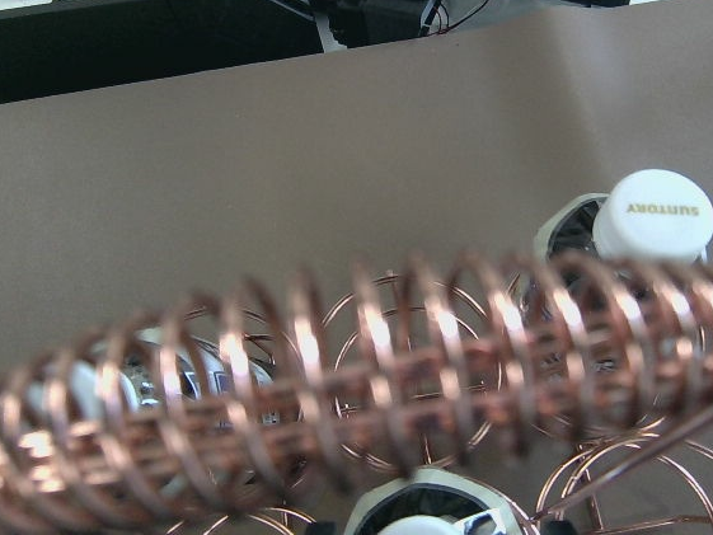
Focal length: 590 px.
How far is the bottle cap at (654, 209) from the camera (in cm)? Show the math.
Real span ~ 2.6 cm
Edges: (652, 259), (657, 170)
Span in pixels = sqrt((657 - 652)**2 + (259 - 170)**2) = 89 px
Depth = focal length * real span / span in pixels = 590 * 2.6 / 89 = 17.2 cm
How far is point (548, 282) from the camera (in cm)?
17.9
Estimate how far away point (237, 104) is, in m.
0.466
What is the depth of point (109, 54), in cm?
49.7
